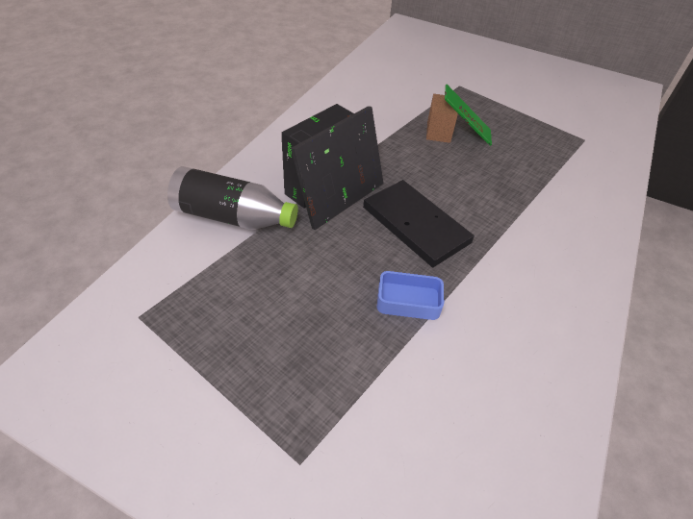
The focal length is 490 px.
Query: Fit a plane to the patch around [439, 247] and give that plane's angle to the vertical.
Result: 90 deg
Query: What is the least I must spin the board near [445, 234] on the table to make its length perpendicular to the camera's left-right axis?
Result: 42 deg
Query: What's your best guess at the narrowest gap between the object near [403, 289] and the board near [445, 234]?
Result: 3.1 cm
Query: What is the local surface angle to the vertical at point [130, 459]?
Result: 90 deg
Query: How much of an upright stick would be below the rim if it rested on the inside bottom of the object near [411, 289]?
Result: 1.8 cm
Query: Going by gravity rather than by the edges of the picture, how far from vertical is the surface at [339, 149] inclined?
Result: 19 deg
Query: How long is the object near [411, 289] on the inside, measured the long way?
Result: 6.6 cm
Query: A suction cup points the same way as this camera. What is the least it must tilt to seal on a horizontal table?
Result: 41 deg
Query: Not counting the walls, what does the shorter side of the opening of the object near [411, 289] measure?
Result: 4.0 cm
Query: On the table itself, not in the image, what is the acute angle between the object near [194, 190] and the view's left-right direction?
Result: 16 deg
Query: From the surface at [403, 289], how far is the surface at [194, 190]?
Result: 27.7 cm
